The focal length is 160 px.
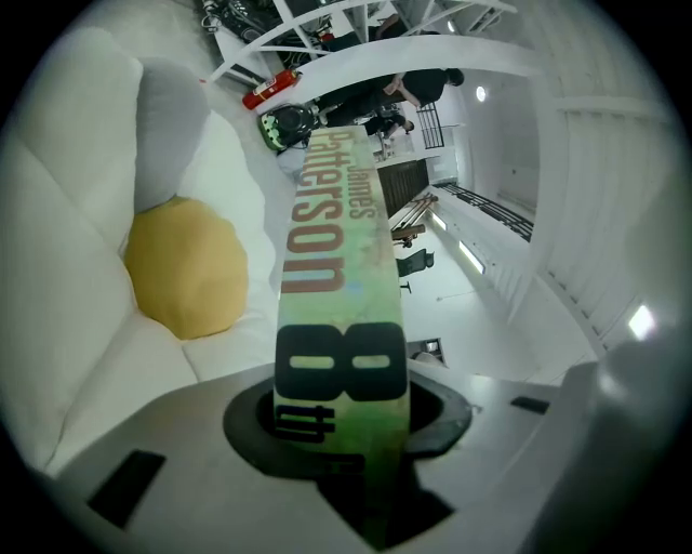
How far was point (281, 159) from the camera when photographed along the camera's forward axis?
46.47 inches

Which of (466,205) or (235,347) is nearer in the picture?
(235,347)

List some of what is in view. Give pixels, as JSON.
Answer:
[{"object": "yolk pillow", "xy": [184, 269]}]

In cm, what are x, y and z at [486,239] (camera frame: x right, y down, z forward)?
(306.9, -80.3, 288.1)

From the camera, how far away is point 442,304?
10.770 ft

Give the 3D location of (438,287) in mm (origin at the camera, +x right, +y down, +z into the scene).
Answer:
(2269, 264, 3666)

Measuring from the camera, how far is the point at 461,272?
12.188ft

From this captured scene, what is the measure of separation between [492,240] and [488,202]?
7.258ft

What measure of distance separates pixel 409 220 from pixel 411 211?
0.647m

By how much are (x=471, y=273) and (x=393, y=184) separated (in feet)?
10.468

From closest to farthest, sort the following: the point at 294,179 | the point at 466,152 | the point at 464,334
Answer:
the point at 294,179 < the point at 464,334 < the point at 466,152

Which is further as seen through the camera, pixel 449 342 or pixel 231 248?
pixel 449 342

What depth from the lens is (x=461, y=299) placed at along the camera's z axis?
3.184 m

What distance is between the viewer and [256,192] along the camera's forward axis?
571 mm

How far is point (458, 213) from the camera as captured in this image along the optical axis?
12.532ft

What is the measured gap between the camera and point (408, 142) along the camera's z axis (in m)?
5.255

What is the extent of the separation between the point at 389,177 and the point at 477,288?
3.577 metres

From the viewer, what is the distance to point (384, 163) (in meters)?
2.783
